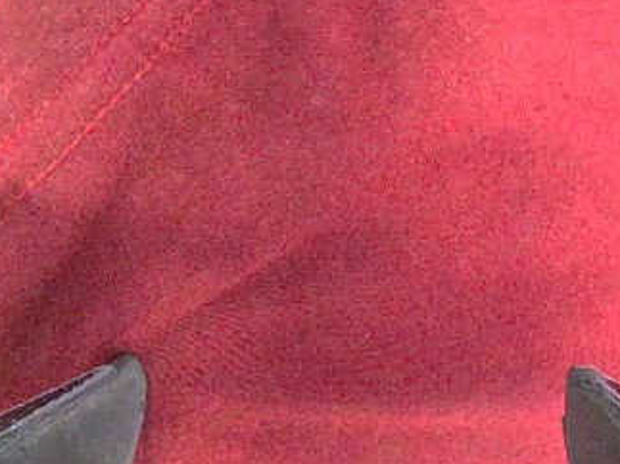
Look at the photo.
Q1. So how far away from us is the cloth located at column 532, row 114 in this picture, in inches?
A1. It's about 6.0 in away.

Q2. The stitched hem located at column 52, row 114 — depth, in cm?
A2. About 13.3 cm.

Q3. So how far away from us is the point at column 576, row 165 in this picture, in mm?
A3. Roughly 157 mm from the viewpoint.

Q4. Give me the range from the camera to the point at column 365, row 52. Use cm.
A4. It's about 14.2 cm away.

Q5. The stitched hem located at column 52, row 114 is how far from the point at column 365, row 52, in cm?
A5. Estimated: 5.6 cm.

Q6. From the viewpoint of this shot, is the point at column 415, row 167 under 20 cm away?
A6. Yes.

